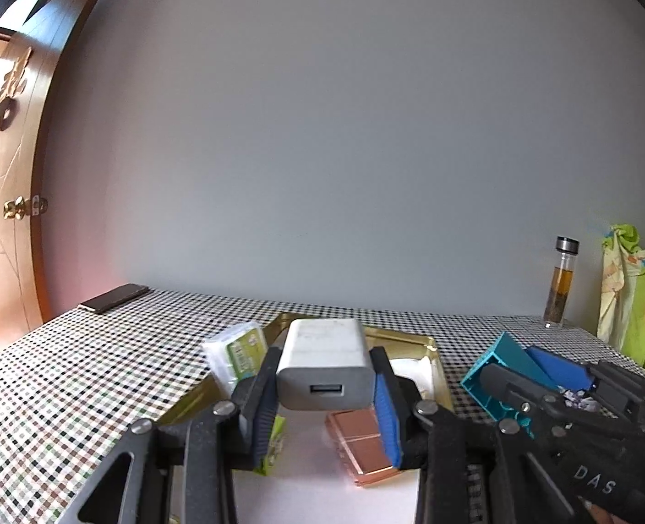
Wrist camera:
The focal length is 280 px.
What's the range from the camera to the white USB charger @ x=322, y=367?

About 0.096 meters.

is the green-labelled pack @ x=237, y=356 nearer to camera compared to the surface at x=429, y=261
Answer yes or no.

Yes.

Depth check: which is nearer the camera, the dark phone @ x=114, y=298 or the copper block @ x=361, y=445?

The copper block.

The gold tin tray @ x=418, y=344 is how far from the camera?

About 0.312 meters.

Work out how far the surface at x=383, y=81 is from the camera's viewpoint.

About 0.477 meters.

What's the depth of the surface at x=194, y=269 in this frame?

About 0.557 meters.

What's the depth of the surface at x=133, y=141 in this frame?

About 0.512 meters.

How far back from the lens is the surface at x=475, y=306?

About 0.551 meters.

